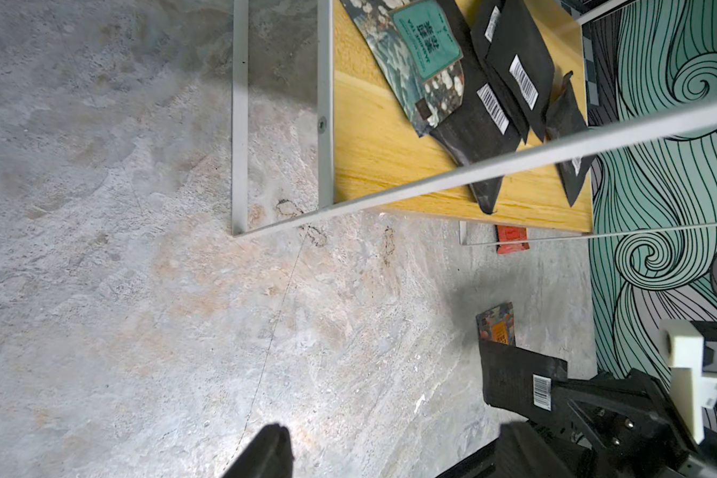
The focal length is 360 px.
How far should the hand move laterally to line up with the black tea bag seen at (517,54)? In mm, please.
88 millimetres right, more or less.
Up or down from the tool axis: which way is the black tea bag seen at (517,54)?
Move up.
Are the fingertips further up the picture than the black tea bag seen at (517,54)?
No.
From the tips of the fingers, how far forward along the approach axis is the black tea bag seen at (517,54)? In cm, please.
It's 22.2 centimetres.
